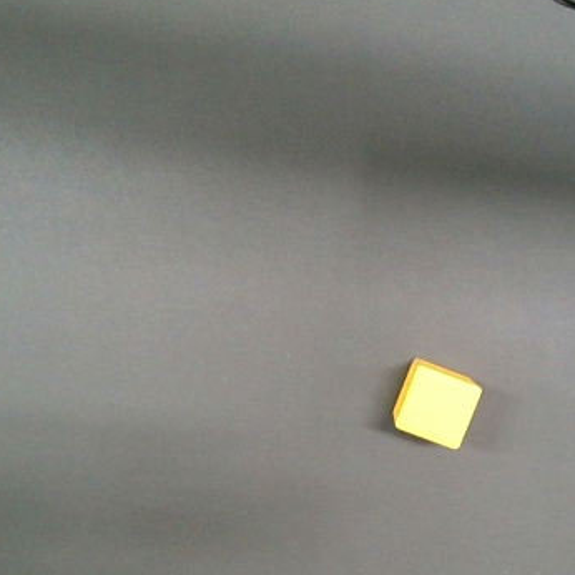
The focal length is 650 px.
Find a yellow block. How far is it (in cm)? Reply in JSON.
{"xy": [437, 398], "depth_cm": 46.5}
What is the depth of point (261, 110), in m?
0.49
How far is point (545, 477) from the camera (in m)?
0.53
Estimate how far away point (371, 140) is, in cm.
49.2
